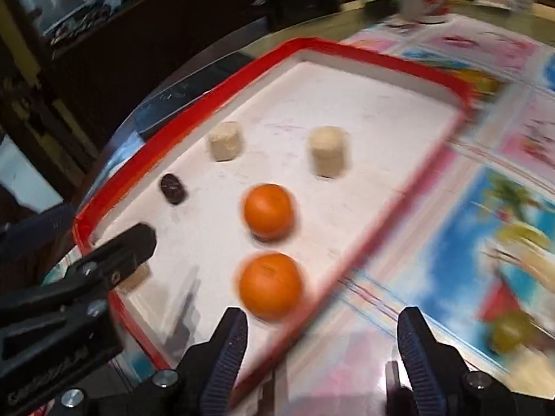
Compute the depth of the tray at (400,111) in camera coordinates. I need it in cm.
26.4 cm
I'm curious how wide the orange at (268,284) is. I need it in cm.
3.4 cm
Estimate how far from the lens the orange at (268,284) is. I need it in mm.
162 mm
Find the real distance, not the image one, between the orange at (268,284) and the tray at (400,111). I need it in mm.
189 mm
